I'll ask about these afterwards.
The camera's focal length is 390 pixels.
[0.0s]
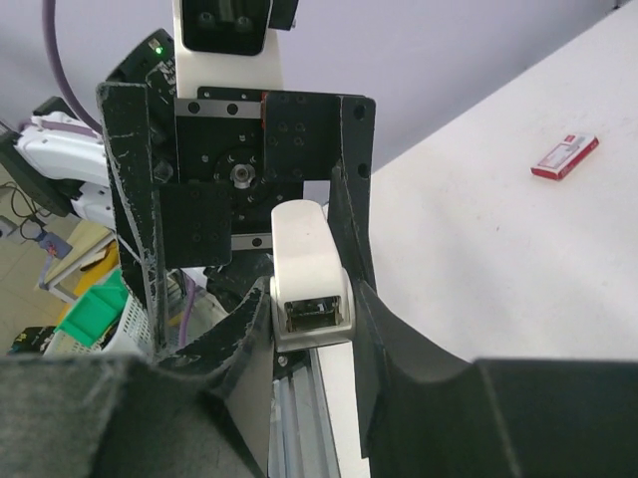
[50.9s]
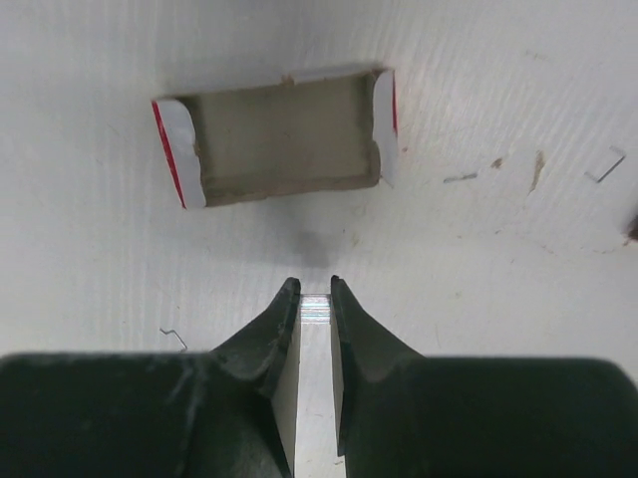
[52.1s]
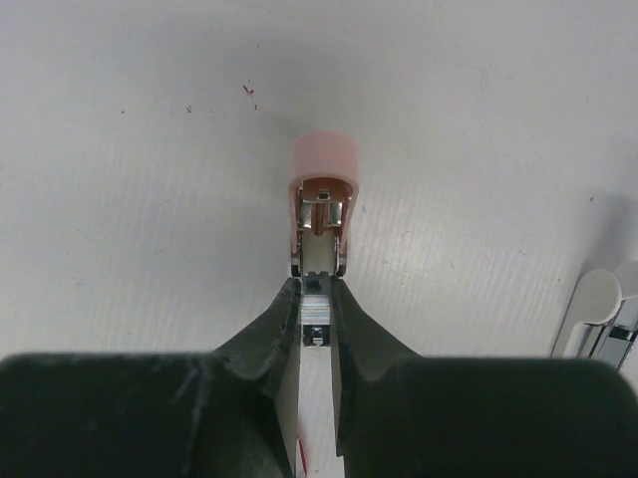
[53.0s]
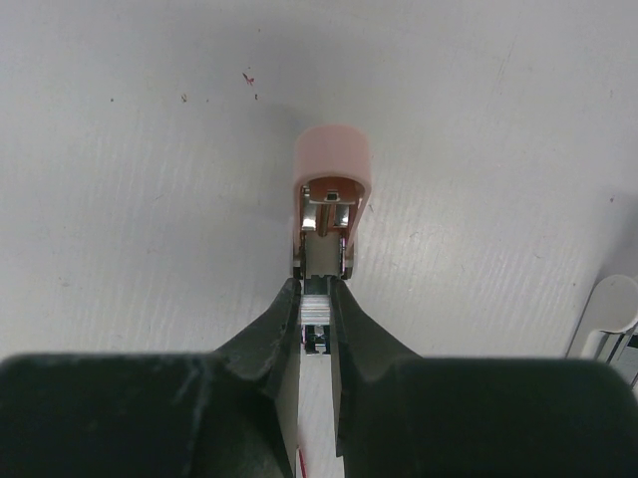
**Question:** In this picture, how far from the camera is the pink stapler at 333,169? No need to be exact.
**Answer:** The pink stapler at 333,169 lies at roughly 10 centimetres from the camera.

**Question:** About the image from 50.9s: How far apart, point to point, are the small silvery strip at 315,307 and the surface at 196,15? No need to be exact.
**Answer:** The distance of the small silvery strip at 315,307 from the surface at 196,15 is about 12 centimetres.

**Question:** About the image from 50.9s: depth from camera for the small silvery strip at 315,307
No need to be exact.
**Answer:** Looking through the camera, the small silvery strip at 315,307 is about 17 centimetres away.

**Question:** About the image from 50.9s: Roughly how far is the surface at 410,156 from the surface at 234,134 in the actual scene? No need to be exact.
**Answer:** distance from the surface at 410,156 to the surface at 234,134 is roughly 6 centimetres

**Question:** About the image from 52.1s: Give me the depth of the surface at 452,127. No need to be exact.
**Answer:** The surface at 452,127 sits 18 centimetres from the camera.

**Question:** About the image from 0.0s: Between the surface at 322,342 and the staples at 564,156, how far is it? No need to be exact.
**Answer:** The actual distance between the staples at 564,156 and the surface at 322,342 is close to 47 centimetres.

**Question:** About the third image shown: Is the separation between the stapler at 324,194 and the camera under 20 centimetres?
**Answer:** yes

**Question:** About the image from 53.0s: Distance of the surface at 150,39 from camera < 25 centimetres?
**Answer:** yes

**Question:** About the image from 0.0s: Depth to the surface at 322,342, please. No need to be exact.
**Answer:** Along the camera's viewing axis, the surface at 322,342 is 13 centimetres out.

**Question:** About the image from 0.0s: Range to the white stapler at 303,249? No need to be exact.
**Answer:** Looking through the camera, the white stapler at 303,249 is about 13 centimetres away.

